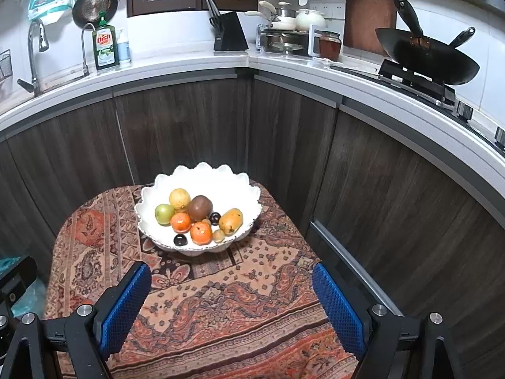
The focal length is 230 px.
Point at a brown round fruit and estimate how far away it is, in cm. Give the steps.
Location: (200, 206)
Edges: (190, 217), (209, 199)
Span in the image = √((209 − 190)² + (217 − 199)²) = 26 px
Actual span ≈ 5.9 cm
Distance from the camera = focal length × actual span ÷ span in the image = 230 × 5.9 ÷ 26 = 52.2 cm
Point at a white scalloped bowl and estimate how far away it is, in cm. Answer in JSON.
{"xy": [229, 190], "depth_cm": 57.9}
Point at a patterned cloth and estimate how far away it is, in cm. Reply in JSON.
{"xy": [231, 338], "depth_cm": 32.2}
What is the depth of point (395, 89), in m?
0.305
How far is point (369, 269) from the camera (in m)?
0.444
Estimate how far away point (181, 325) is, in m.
0.339
